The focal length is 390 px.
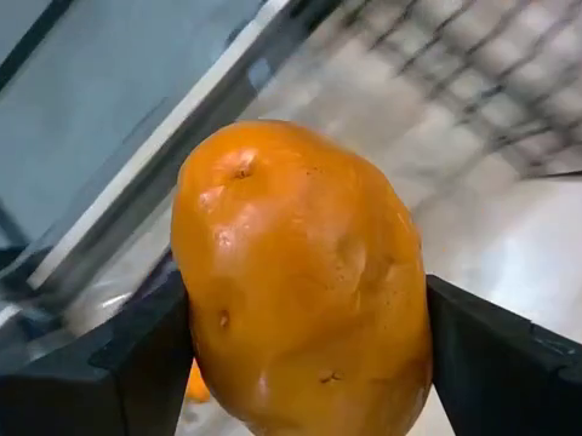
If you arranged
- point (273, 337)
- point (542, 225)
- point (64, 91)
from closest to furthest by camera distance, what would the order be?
point (273, 337) < point (542, 225) < point (64, 91)

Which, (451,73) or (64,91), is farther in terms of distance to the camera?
(64,91)

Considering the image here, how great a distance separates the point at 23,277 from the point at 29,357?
0.198ft

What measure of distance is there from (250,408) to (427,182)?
8.27 inches

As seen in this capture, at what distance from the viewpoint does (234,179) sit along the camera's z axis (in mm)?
90

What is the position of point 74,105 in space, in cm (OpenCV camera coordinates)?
(-69.3, -35.9, 121.8)

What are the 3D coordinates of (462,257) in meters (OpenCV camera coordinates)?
(0.108, 0.025, 0.253)

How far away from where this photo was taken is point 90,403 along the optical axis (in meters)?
0.051

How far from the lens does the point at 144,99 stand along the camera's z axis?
45.85 inches

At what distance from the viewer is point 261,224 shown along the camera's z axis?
8.3cm

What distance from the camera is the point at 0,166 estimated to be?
1269 mm

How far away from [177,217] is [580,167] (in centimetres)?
25.0

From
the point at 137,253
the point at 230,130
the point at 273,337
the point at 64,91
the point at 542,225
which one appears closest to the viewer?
the point at 273,337

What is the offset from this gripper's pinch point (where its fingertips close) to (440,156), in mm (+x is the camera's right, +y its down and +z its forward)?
(91, -59, 148)

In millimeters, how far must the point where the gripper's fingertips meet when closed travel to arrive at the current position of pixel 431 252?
170

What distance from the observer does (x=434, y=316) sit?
0.092m

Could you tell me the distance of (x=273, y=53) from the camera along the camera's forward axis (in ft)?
0.898

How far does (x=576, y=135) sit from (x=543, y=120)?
0.020 meters

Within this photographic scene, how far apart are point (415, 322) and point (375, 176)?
35 millimetres

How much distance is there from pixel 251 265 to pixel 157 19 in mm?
1313

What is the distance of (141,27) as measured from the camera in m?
1.183

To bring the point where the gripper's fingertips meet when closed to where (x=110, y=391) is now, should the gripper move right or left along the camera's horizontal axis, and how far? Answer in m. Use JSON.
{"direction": "left", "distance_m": 0.031}

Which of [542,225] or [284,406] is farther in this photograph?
[542,225]

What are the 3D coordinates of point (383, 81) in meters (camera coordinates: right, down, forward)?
(0.061, -0.091, 0.266)

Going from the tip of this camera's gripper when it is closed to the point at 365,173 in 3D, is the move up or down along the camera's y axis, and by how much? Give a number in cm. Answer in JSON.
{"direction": "up", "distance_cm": 3.1}

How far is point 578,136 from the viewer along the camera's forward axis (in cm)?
24.3
